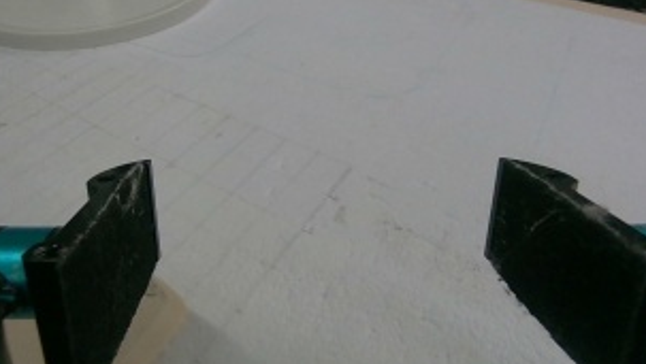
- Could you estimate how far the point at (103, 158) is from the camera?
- 22.6cm.
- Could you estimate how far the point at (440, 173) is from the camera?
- 23.2cm.
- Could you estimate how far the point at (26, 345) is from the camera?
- 15.4cm.
